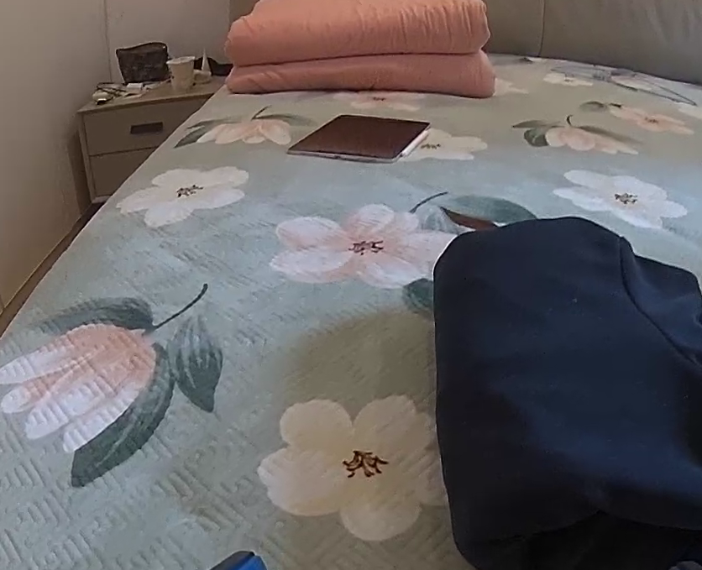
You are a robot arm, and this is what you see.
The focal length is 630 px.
Compute the norm of the vector from the floral bed at pixel (138,287) to the dark tablet at pixel (360,137).
The distance is about 0.553 metres.
Work out how far the point at (416,372) is from the camera's viewpoint.
It's roughly 0.473 metres from the lens.
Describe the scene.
A bed with a pale green floral cover fills most of the view, with folded pink bedding near the headboard. A flat dark tablet-like item and a dark navy folded cloth item lie on the bed. A nightstand holding a few small items stands to the left.
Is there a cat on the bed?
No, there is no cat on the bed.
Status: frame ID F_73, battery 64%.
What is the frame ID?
F_73
